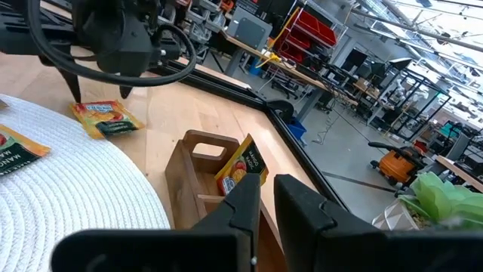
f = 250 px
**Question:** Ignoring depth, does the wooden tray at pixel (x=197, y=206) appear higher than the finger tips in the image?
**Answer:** No.

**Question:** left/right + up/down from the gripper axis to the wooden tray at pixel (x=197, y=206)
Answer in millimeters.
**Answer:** left by 51; down by 76

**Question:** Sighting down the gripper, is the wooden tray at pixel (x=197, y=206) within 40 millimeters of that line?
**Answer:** No.

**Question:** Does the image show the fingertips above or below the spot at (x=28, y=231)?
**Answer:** Above.

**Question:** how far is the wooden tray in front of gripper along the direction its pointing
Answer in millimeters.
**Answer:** 83

